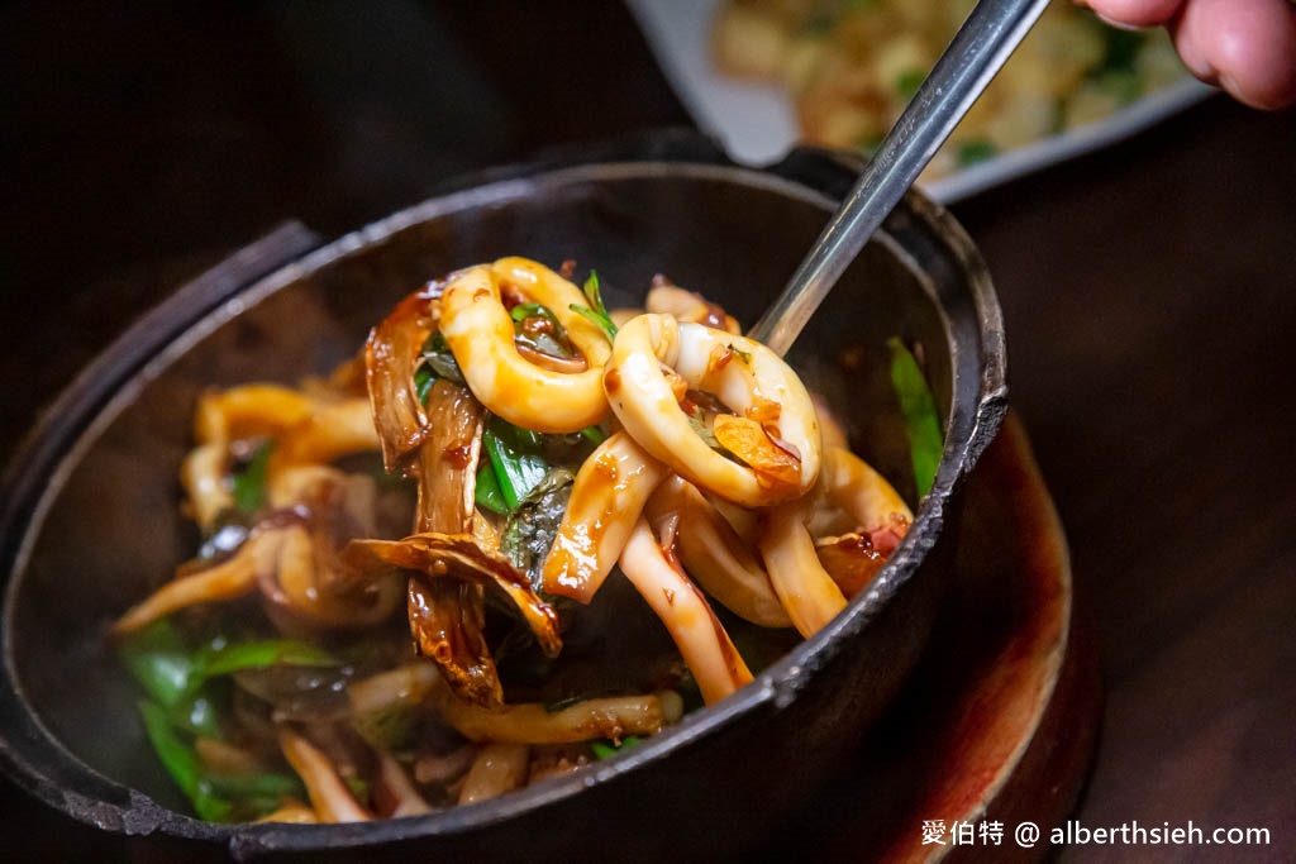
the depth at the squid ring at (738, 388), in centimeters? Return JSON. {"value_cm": 28.2}
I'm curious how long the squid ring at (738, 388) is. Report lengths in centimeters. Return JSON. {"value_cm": 4.2}
